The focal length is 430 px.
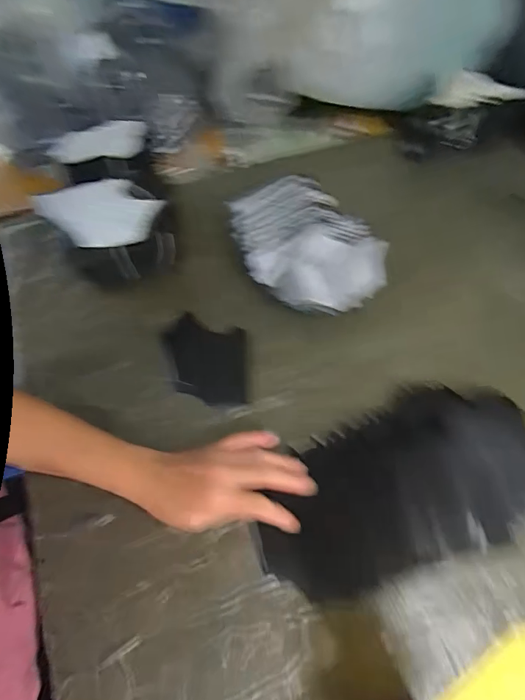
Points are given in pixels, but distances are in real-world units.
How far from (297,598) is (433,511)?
0.15 metres

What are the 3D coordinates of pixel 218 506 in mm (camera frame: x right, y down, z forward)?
(-39, 140, 384)

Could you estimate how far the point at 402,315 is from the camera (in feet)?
1.79

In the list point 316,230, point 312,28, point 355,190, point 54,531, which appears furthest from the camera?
point 355,190

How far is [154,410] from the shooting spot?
0.47m

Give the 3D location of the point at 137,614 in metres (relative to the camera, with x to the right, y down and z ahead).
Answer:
(-0.109, 0.230, 0.373)

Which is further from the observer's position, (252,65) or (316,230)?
(252,65)

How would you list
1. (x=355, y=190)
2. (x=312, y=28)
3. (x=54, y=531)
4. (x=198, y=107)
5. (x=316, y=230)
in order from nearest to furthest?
(x=54, y=531) → (x=316, y=230) → (x=312, y=28) → (x=198, y=107) → (x=355, y=190)

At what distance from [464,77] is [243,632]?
0.78 m

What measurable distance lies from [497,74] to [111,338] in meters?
0.71

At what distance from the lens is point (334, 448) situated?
448 millimetres

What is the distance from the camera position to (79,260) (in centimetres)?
49.1

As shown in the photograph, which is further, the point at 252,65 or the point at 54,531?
the point at 252,65

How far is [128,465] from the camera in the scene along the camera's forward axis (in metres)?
0.40

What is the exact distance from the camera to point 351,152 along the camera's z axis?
714 millimetres

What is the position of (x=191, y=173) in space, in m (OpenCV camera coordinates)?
(-0.118, -0.292, 0.712)

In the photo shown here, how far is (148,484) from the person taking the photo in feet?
1.31

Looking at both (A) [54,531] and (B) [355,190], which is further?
(B) [355,190]

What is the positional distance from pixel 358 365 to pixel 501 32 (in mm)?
551

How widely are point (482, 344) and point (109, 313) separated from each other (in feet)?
1.51

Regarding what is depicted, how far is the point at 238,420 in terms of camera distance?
1.534 ft

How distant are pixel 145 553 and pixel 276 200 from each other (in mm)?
425

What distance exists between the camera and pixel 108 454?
406 millimetres
